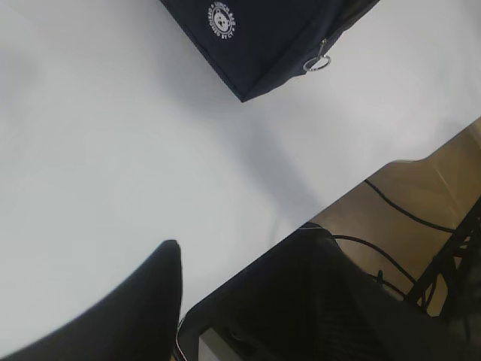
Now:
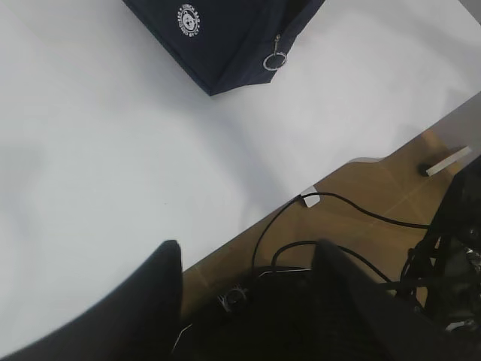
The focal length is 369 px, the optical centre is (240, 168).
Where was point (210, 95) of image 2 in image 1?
[243, 101]
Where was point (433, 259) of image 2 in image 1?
[458, 260]
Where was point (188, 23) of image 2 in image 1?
[220, 23]
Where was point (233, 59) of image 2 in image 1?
[271, 69]
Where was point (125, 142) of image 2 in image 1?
[150, 154]
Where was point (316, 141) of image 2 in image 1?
[352, 145]
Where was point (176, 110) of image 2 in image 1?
[203, 115]
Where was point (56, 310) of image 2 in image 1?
hidden
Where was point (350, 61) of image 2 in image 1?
[395, 45]
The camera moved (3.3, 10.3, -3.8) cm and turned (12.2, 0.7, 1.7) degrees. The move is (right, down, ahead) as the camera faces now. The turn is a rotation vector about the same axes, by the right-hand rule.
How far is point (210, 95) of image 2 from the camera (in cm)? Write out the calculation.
Same point in image 1: (243, 101)
Lens distortion: small
Corrected for the turn = (243, 101) rotated by (-12.2, -0.7, -1.7) degrees = (238, 180)
Disparity in y = 180 - 95 = 85 px
Pixels from centre = 180 - 168 = 12 px
Depth = (focal length * move down - pixels from centre * move ahead) / disparity = (369 * 10.3 - 12 * (-3.8)) / 85 = (3800.7 - (-45.6)) / 85 = 3846.3 / 85 = 45.3 cm
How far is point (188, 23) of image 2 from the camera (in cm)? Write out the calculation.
Same point in image 1: (220, 23)
Lens distortion: small
Corrected for the turn = (220, 23) rotated by (-12.2, -0.7, -1.7) degrees = (214, 108)
Disparity in y = 108 - 23 = 85 px
Pixels from centre = 108 - 168 = -60 px
Depth = (focal length * move down - pixels from centre * move ahead) / disparity = (369 * 10.3 - (-60) * (-3.8)) / 85 = (3800.7 - 228) / 85 = 3572.7 / 85 = 42.0 cm
